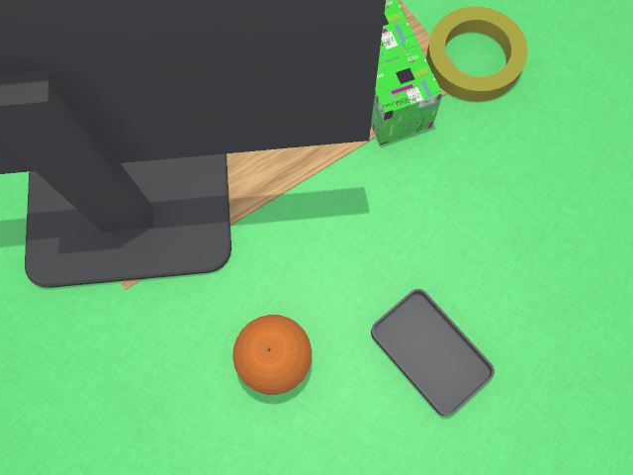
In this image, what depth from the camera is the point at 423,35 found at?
2.551ft

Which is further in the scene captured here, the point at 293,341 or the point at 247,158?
the point at 247,158

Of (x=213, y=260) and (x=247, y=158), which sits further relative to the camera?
(x=247, y=158)

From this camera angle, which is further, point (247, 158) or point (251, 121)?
point (247, 158)

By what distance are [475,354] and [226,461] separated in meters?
0.272

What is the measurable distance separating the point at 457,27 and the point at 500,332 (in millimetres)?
357

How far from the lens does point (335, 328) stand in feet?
2.216

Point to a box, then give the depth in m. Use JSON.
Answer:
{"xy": [403, 81], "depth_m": 0.674}

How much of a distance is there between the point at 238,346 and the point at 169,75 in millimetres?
263

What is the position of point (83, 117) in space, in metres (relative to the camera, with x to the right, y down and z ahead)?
(-0.184, -0.095, 0.514)

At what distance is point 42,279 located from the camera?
0.687 m

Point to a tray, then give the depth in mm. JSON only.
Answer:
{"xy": [432, 352], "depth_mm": 662}

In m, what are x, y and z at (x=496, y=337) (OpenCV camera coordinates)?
(0.186, 0.104, 0.668)

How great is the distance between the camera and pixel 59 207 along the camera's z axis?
2.333ft

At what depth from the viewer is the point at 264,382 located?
602 millimetres

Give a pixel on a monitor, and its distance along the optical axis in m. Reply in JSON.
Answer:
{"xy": [131, 107], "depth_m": 0.512}

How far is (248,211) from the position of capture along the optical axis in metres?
0.715

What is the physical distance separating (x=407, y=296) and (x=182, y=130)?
282 mm

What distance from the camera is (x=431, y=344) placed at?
665mm

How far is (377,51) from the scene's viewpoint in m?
0.469
